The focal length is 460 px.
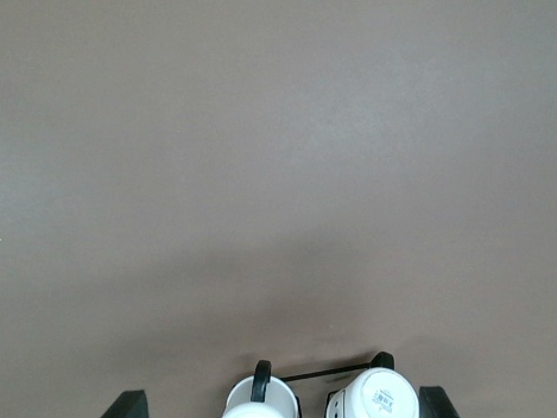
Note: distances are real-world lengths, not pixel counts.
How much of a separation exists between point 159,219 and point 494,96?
0.488 metres

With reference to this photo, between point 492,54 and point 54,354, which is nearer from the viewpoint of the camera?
point 492,54

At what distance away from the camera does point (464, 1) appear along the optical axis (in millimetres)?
597

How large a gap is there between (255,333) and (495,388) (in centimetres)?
36.4

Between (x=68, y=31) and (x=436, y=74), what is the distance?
49.1 centimetres

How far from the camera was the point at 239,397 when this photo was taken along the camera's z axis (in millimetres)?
558

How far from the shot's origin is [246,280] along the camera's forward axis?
2.136ft

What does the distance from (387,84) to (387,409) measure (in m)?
0.412

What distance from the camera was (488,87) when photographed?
60.5 centimetres

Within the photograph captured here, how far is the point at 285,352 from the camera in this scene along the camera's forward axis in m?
0.657

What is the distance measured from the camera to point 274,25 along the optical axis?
0.617 metres

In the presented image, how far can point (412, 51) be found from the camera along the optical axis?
608 millimetres

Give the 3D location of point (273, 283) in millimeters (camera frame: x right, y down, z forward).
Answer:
(-6, 105, 649)

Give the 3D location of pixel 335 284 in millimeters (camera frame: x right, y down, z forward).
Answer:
(81, 107, 643)

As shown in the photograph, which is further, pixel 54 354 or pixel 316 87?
pixel 54 354

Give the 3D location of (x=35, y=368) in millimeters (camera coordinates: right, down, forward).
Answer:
(-352, 233, 682)

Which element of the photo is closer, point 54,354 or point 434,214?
point 434,214

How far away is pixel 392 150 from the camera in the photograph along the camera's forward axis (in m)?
0.622

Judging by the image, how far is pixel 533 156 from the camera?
23.99 inches

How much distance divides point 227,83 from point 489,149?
36.7 centimetres

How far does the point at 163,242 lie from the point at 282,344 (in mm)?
222
